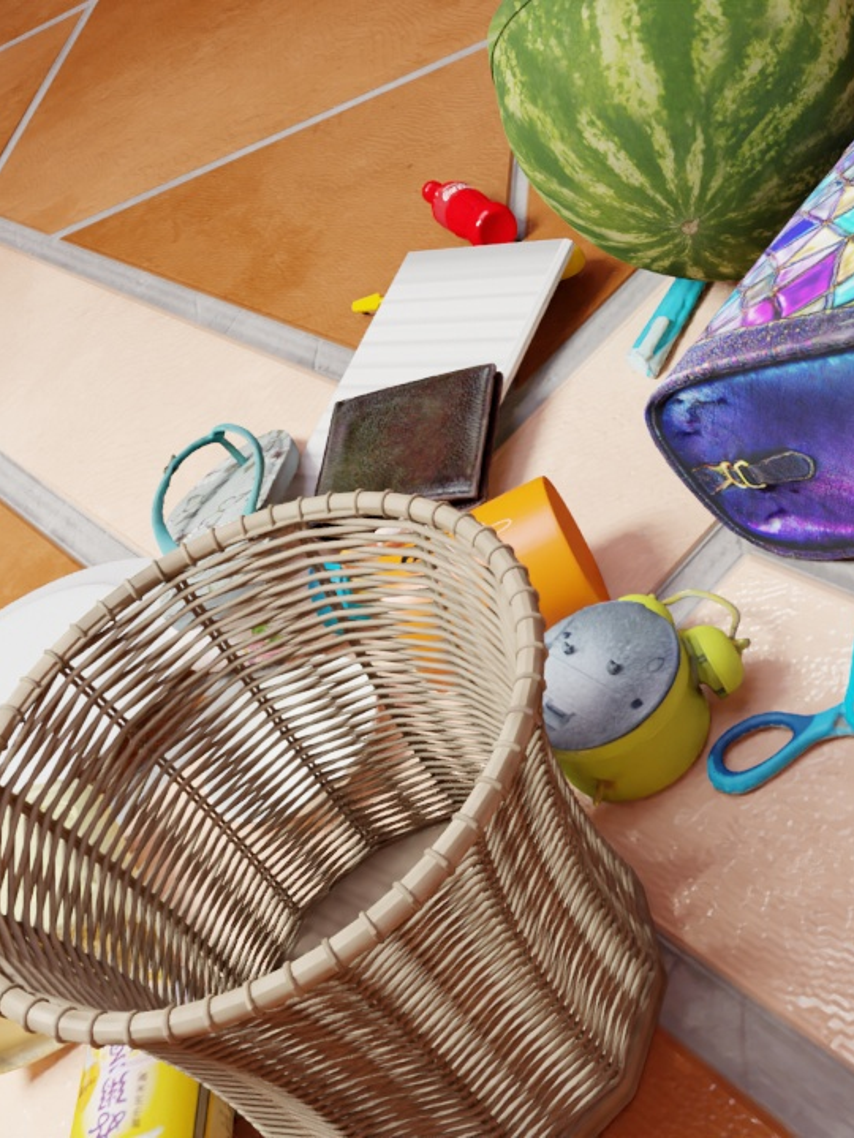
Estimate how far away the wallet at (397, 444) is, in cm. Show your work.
Edges: (327, 435), (491, 435)
True span ≈ 9.8 cm
Span in pixels = 491 - 327 = 164 px
Focal length ≈ 1450 px
Depth = focal length × true span / span in pixels = 1450 × 9.8 / 164 = 86.6 cm
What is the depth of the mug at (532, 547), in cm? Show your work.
Edges: (399, 627), (580, 532)
True span ≈ 10.6 cm
Span in pixels = √((580 - 399)² + (627 - 532)²) = 204 px
Depth = focal length × true span / span in pixels = 1450 × 10.6 / 204 = 75.3 cm
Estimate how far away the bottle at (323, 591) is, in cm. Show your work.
Edges: (173, 618), (369, 606)
True span ≈ 11.1 cm
Span in pixels = √((369 - 173)² + (618 - 606)²) = 196 px
Depth = focal length × true span / span in pixels = 1450 × 11.1 / 196 = 82.1 cm
